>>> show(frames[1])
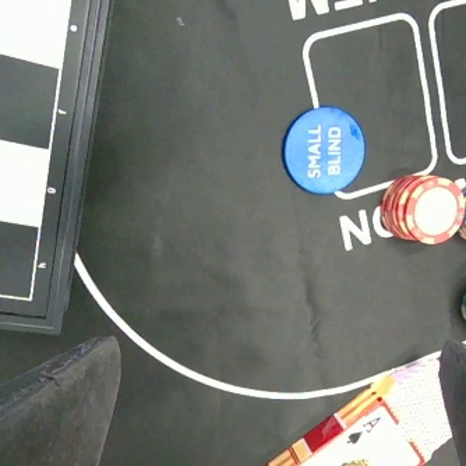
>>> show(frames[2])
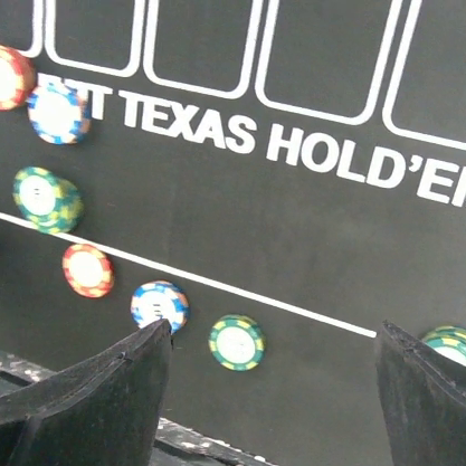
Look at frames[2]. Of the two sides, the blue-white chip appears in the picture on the left.
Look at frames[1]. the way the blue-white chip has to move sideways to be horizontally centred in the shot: left.
